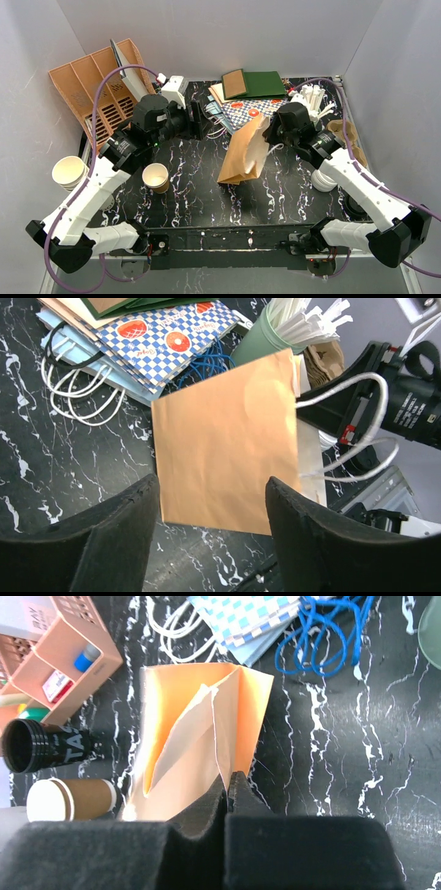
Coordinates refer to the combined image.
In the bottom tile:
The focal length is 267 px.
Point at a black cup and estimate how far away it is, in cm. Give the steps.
Pixel: (43, 746)
Endpoints: (46, 724), (46, 767)
Size in pixels = 767 - 724 = 43 px
True size ≈ 6.9 cm
Distance = focal length × true size / size in pixels = 267 × 6.9 / 43 = 42.8 cm
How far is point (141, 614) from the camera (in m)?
0.458
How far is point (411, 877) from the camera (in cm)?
30.6
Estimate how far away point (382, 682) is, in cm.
31.5
